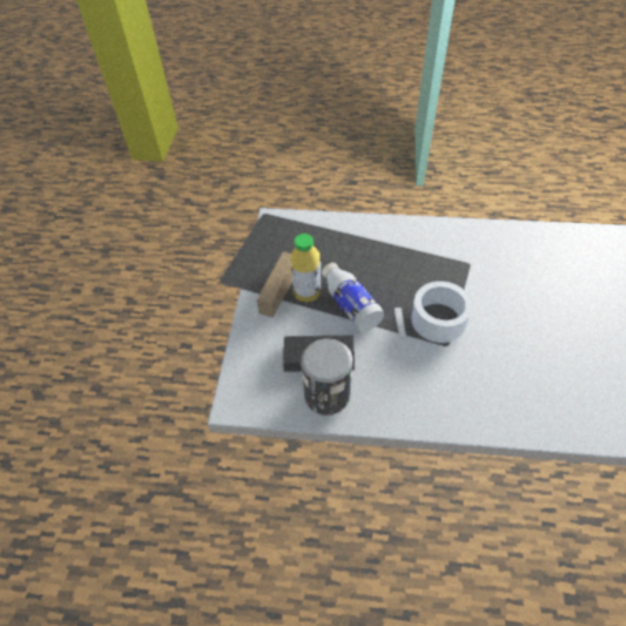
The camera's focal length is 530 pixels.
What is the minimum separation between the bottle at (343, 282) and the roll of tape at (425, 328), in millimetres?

52 millimetres

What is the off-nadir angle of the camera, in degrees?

38°

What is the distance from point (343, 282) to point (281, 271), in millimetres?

118 millimetres

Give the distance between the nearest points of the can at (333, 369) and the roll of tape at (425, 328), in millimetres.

164 millimetres

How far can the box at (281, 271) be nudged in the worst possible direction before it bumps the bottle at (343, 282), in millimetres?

55 millimetres

